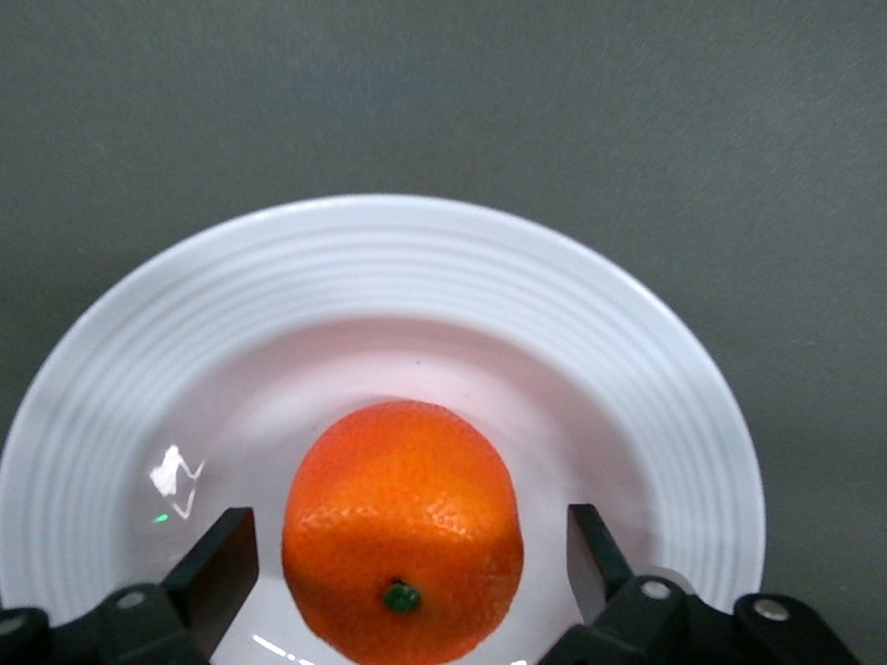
**Report the horizontal and vertical correction that brings the gripper in line with the pale plate at 417,262. Give it in centimeters.**
right 0.2 and up 8.4

**Find the offset of the orange at 402,527 from the fingertip point, expressed in the gripper frame. Give it in centimeters.**
left 0.0, up 2.1 and back 3.7

